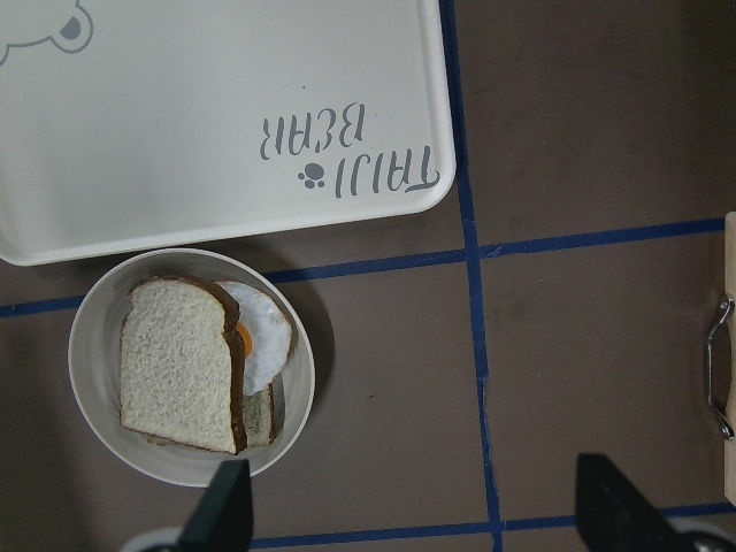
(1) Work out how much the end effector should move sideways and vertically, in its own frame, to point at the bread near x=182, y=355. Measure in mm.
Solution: 154 mm to the left and 29 mm down
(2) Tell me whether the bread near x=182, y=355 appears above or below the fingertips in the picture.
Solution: above
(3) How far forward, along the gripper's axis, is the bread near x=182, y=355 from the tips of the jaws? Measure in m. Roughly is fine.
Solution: approximately 0.24 m
